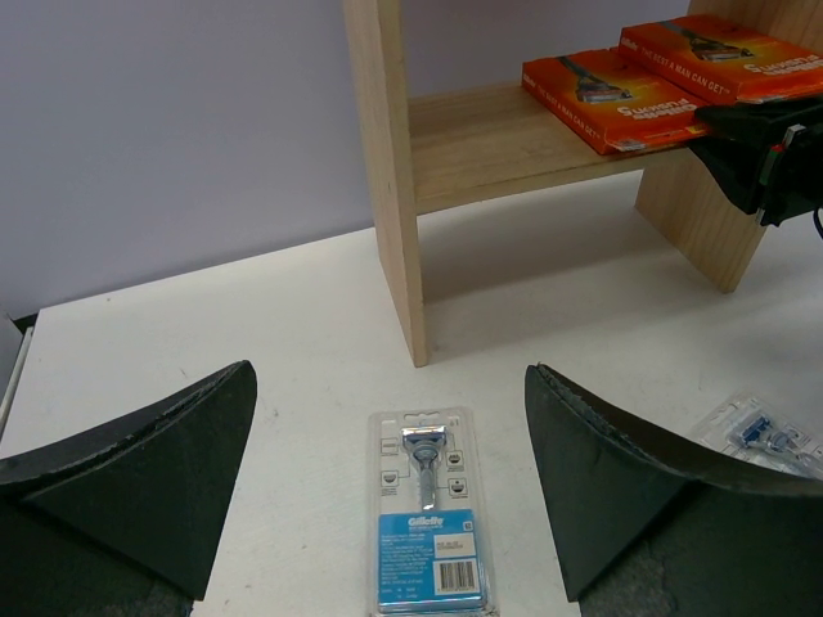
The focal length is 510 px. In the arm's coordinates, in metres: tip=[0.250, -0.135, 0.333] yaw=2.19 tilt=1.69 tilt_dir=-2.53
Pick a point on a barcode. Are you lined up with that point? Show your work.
Barcode: pixel (455, 577)
Going straight down, the gripper lands: below the image
Offset right in the image ≈ 0.021 m
Offset up in the image ≈ 0.043 m
Image right, in the arm's axes = (cos(yaw), sin(yaw)) = (cos(2.19), sin(2.19)) = (-0.580, 0.814)
Image up, in the arm's axes = (-sin(yaw), cos(yaw)) = (-0.814, -0.580)
Move = offset right × image right + offset up × image up = 0.021 × (-0.580, 0.814) + 0.043 × (-0.814, -0.580) = (-0.047, -0.008) m
Goal = tip + move = (0.250, -0.135) + (-0.047, -0.008) = (0.203, -0.143) m
Distance to move = √((-0.047)² + (-0.008)²) = 0.048 m
Lined up (within 0.02 m)? 0.048 ≥ 0.02, so no
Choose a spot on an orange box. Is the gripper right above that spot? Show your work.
Orange box: pixel (615, 103)
Going straight down, the gripper lands: below the image
Offset right in the image ≈ 0.182 m
Offset up in the image ≈ 0.366 m
Image right, in the arm's axes = (cos(yaw), sin(yaw)) = (cos(2.19), sin(2.19)) = (-0.580, 0.814)
Image up, in the arm's axes = (-sin(yaw), cos(yaw)) = (-0.814, -0.580)
Move = offset right × image right + offset up × image up = 0.182 × (-0.580, 0.814) + 0.366 × (-0.814, -0.580) = (-0.403, -0.064) m
Goal = tip + move = (0.250, -0.135) + (-0.403, -0.064) = (-0.153, -0.199) m
Distance to move = √((-0.403)² + (-0.064)²) = 0.408 m
Lined up (within 0.02 m)? 0.408 ≥ 0.02, so no
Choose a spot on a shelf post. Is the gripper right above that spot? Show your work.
Shelf post: pixel (373, 19)
Going straight down, the gripper lands: below the image
Offset right in the image ≈ -0.020 m
Offset up in the image ≈ 0.277 m
Image right, in the arm's axes = (cos(yaw), sin(yaw)) = (cos(2.19), sin(2.19)) = (-0.580, 0.814)
Image up, in the arm's axes = (-sin(yaw), cos(yaw)) = (-0.814, -0.580)
Move = offset right × image right + offset up × image up = -0.020 × (-0.580, 0.814) + 0.277 × (-0.814, -0.580) = (-0.214, -0.177) m
Goal = tip + move = (0.250, -0.135) + (-0.214, -0.177) = (0.036, -0.312) m
Distance to move = √((-0.214)² + (-0.177)²) = 0.278 m
Lined up (within 0.02 m)? 0.278 ≥ 0.02, so no
